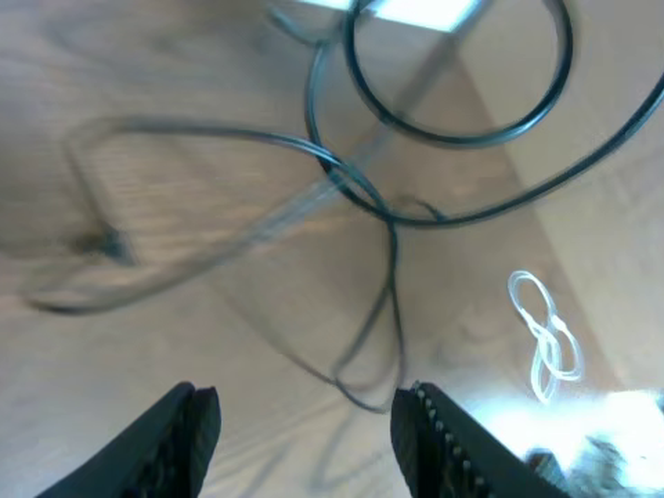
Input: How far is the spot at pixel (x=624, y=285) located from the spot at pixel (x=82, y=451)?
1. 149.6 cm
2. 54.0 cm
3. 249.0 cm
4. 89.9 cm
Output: 4
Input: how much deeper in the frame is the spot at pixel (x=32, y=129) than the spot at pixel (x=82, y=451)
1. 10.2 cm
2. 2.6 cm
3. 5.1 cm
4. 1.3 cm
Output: 3
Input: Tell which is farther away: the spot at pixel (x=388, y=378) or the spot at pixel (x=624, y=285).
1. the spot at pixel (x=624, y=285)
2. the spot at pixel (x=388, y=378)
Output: 1
